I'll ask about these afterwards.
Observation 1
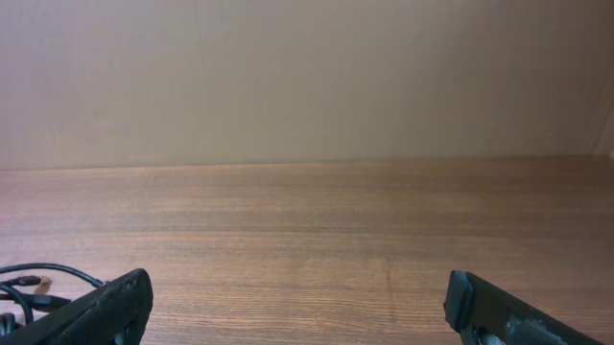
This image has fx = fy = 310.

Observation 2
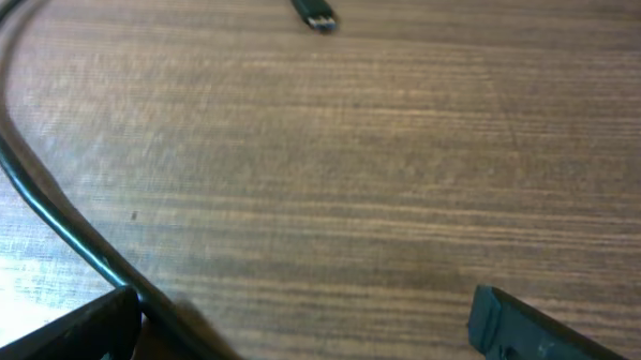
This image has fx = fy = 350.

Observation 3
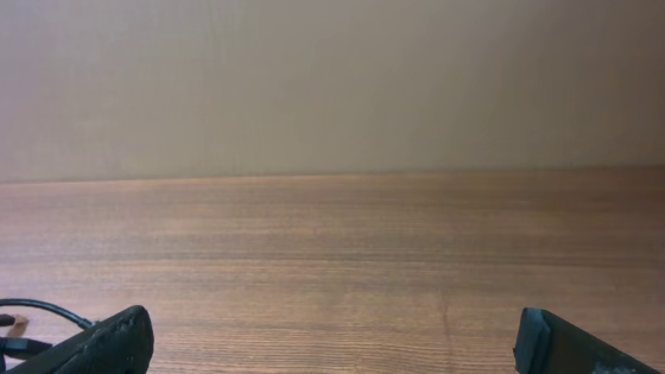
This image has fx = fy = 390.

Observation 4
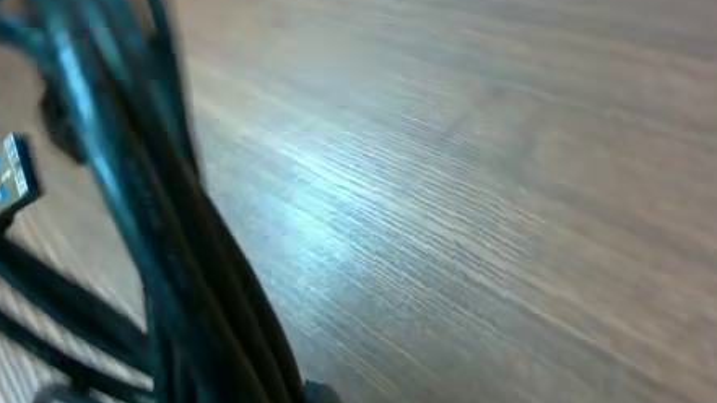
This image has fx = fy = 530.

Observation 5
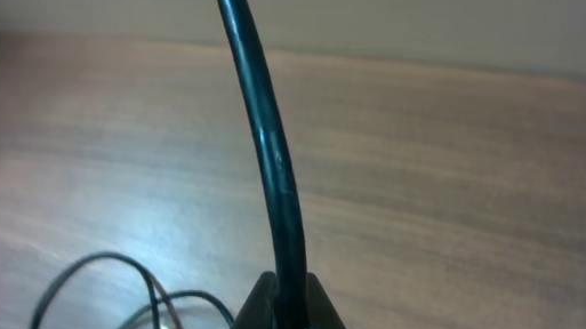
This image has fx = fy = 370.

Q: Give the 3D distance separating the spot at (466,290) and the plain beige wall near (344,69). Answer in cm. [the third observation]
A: About 35.2cm, straight-line.
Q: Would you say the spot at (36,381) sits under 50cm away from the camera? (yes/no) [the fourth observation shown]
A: yes
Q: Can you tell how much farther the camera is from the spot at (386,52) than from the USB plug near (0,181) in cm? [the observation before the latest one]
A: 23.6cm more distance.
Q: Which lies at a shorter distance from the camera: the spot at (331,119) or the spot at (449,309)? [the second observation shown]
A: The spot at (449,309) is the nearer one.
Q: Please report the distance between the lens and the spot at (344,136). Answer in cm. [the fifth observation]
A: 45.4cm, roughly.
